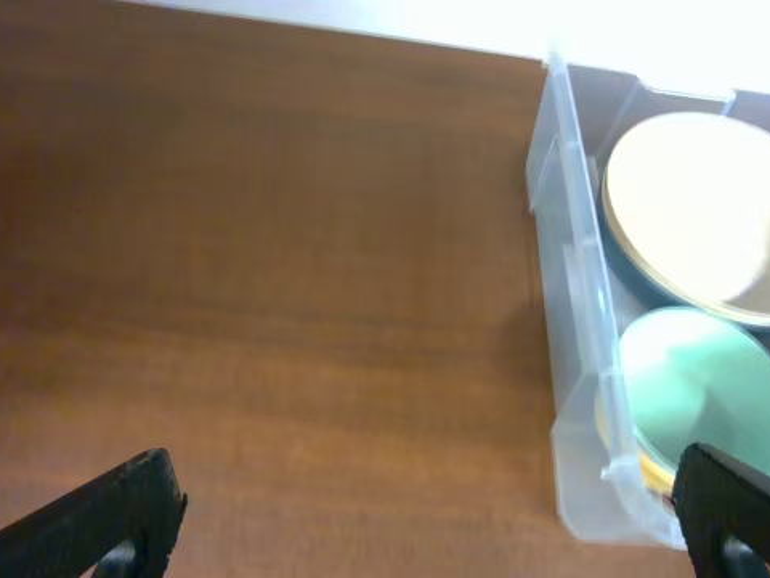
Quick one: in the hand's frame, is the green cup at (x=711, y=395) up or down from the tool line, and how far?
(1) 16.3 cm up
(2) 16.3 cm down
2
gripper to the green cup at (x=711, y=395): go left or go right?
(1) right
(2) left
1
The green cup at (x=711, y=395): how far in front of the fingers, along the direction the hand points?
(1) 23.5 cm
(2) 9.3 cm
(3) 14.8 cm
1
